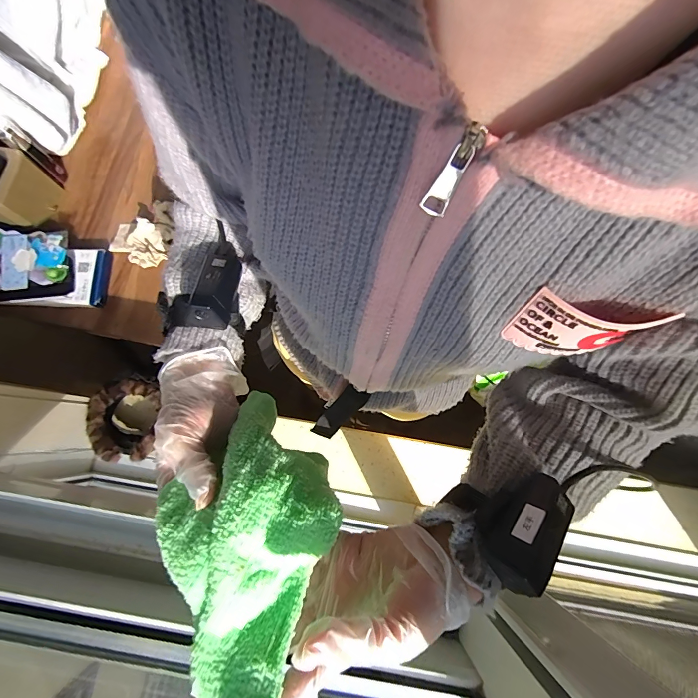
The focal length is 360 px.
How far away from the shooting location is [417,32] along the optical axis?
125 millimetres

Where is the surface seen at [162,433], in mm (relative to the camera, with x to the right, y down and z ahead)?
(-134, 61, 260)

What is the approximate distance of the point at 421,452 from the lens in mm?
773

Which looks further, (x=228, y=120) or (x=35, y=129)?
(x=35, y=129)

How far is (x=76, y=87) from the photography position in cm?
76.2

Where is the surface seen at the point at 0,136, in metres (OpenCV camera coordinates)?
(-0.613, -0.374, 0.636)

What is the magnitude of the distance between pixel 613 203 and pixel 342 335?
0.17m

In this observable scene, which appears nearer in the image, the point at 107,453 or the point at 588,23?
the point at 588,23

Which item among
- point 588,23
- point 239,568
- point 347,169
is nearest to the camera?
point 588,23

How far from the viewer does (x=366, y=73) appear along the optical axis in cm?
13.3

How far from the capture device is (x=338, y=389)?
0.44 metres

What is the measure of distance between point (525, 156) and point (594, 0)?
0.05m

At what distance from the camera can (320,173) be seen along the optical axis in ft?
0.63

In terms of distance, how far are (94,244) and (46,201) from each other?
12.0cm

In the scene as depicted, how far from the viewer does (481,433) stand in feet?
1.02

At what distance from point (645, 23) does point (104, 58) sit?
3.627ft

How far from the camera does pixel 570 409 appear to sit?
0.29 metres

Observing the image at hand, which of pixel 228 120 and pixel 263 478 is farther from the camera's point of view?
pixel 263 478

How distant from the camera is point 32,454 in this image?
60.2cm

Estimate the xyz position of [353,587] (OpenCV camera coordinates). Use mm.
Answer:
(3, 161, 244)

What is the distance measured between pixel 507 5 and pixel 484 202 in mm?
66

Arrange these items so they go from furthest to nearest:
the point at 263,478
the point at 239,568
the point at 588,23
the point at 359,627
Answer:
the point at 263,478
the point at 239,568
the point at 359,627
the point at 588,23

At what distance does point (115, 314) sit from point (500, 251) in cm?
71.5
